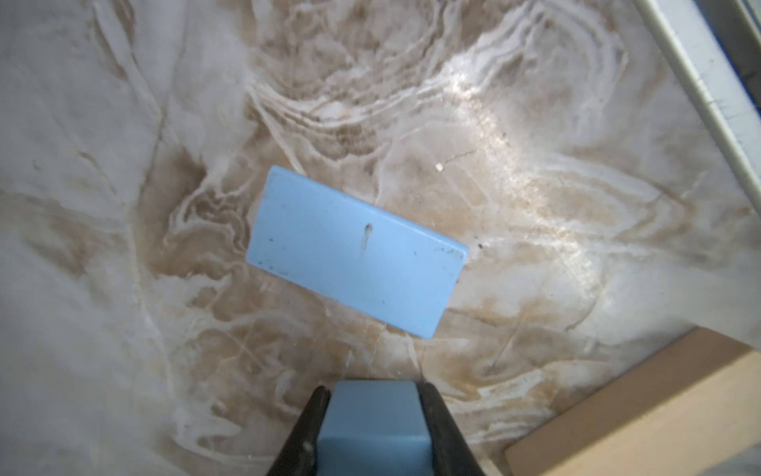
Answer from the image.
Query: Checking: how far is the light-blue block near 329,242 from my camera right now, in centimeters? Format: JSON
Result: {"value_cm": 7.6}
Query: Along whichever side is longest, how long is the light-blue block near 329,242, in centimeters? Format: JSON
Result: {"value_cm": 5.9}
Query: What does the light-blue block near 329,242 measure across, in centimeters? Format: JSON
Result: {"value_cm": 2.8}
